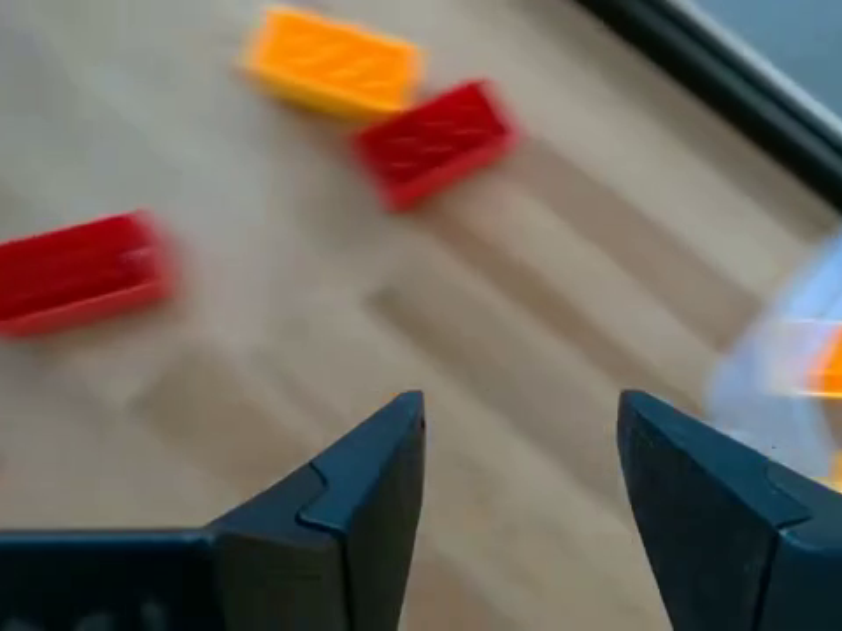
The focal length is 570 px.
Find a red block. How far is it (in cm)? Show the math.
Position in the image: (421, 149)
Endpoints: (374, 174), (497, 110)
Size in the image = √((497 - 374)² + (174 - 110)²) = 139 px
True size ≈ 6.0 cm
Distance = focal length × true size / size in the image = 570 × 6.0 / 139 = 24.6 cm
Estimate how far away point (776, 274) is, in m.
0.274
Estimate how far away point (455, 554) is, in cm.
23.2
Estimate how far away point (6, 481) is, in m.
0.217
